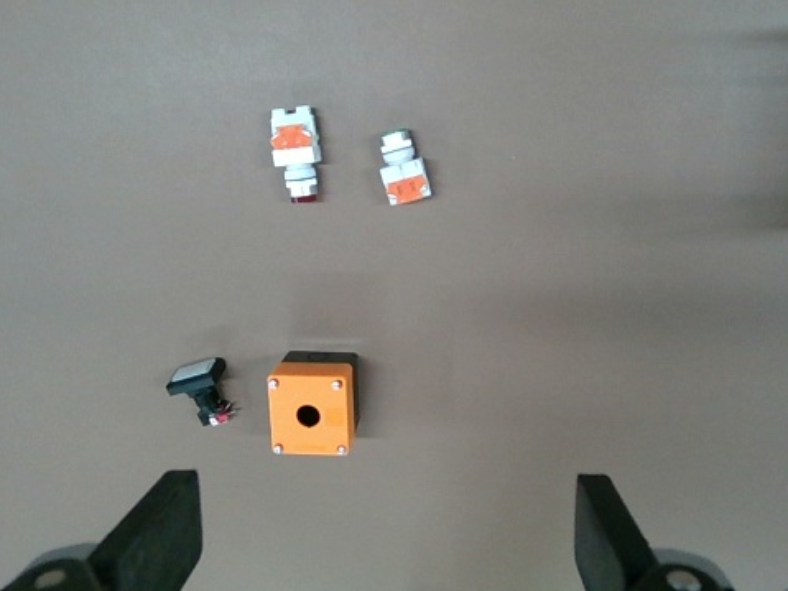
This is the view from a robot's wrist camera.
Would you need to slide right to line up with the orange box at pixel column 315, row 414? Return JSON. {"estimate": false}
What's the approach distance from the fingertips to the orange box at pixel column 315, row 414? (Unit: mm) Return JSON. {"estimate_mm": 414}
